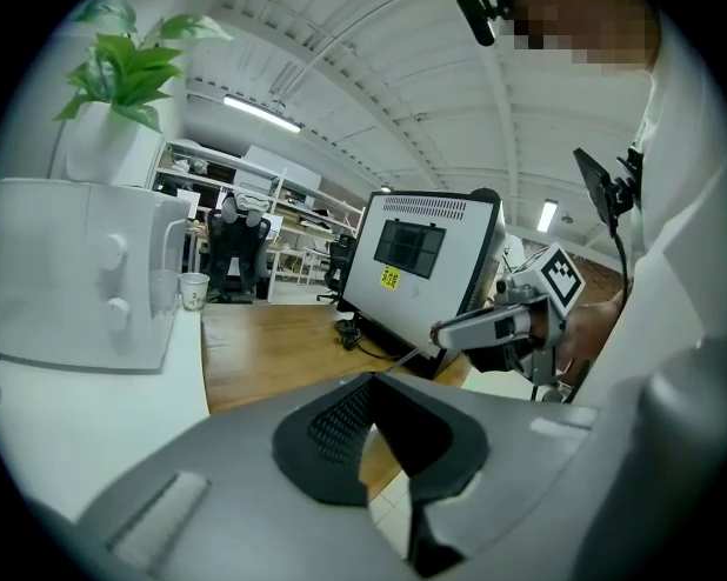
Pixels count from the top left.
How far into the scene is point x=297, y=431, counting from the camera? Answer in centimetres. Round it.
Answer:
Roughly 5 centimetres.
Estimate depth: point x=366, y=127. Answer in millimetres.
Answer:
Depth: 2250 millimetres.
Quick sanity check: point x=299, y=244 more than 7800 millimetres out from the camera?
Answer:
No.
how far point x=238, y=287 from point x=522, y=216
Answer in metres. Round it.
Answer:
They're about 5.06 metres apart.
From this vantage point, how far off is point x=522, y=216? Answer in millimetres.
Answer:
Around 2920 millimetres.
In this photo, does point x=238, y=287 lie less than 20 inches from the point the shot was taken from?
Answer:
No.
